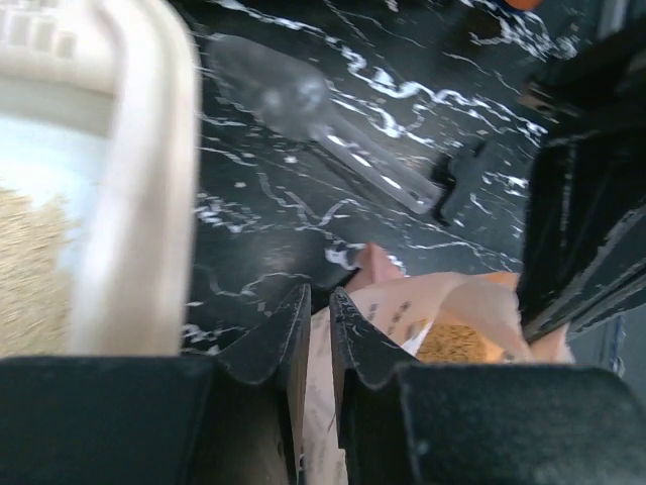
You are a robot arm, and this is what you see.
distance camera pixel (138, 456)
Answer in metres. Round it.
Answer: About 0.03 m.
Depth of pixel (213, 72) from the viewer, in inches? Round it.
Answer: About 13 in.
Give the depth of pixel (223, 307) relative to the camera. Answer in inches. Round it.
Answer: About 12 in.
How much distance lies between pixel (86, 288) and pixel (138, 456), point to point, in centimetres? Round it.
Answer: About 15 cm.
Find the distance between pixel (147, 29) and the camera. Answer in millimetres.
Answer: About 221 mm.
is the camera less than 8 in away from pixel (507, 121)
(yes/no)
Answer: No.
